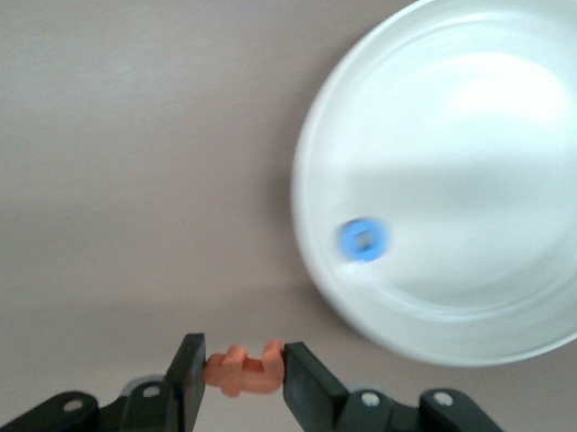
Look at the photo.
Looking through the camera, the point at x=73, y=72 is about 23.1 cm away.
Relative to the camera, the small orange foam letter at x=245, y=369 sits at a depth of 14.9 cm.
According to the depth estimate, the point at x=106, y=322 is 26.3 cm from the camera.
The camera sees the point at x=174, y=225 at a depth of 24.9 cm.
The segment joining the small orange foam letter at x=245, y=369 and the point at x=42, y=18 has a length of 21.6 cm.
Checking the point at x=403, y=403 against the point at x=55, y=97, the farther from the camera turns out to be the point at x=403, y=403.
